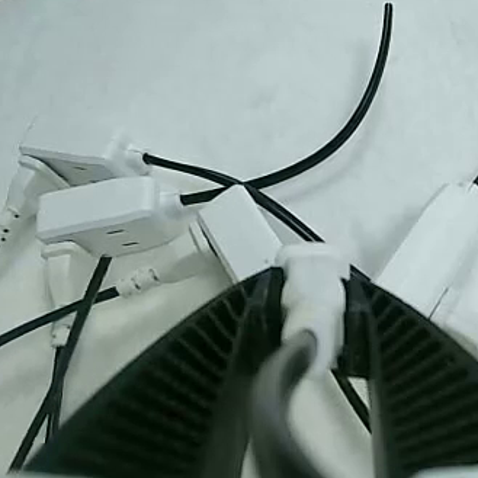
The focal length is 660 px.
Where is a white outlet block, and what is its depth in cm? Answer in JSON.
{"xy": [111, 215], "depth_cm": 24.4}
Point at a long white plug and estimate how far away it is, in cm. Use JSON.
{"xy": [440, 247], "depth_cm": 21.2}
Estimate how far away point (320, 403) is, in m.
0.219
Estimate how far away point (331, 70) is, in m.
0.291
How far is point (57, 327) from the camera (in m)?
0.258
